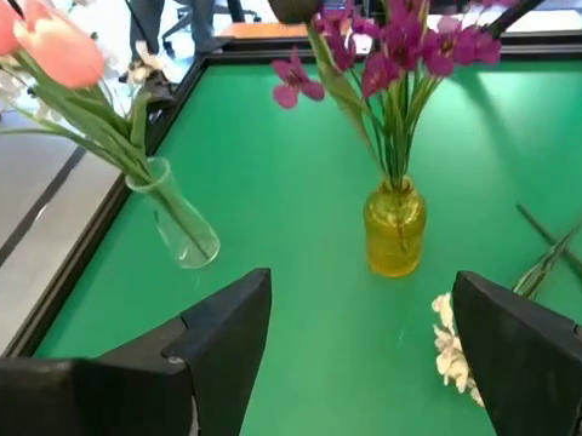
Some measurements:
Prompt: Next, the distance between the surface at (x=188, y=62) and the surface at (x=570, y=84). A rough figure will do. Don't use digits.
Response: sixty-nine centimetres

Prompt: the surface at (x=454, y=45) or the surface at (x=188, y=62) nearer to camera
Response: the surface at (x=454, y=45)

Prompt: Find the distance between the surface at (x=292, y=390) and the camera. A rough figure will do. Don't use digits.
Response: thirty-nine centimetres

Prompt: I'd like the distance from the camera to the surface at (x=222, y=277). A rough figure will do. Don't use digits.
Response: forty-nine centimetres

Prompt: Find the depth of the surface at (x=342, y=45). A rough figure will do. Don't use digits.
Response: twenty-five centimetres

